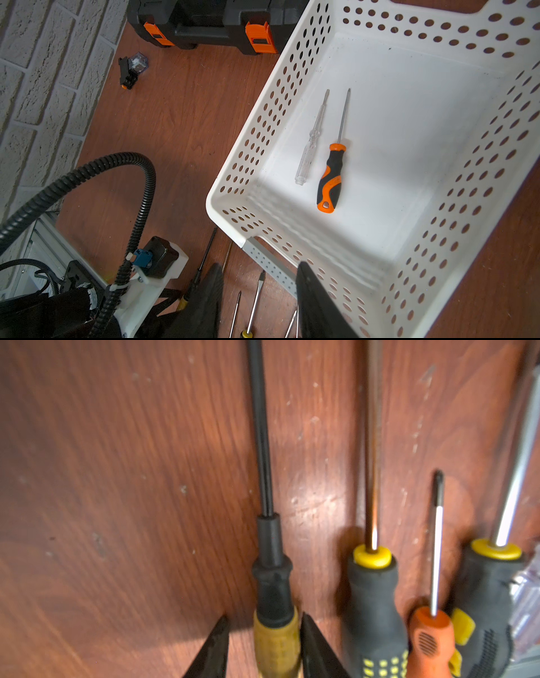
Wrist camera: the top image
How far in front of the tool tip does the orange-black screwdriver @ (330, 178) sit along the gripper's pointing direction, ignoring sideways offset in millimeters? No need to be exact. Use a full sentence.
The fingertips would draw level with the orange-black screwdriver @ (330, 178) after a forward move of 134 mm.
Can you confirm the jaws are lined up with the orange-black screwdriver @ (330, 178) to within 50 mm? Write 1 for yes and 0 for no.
0
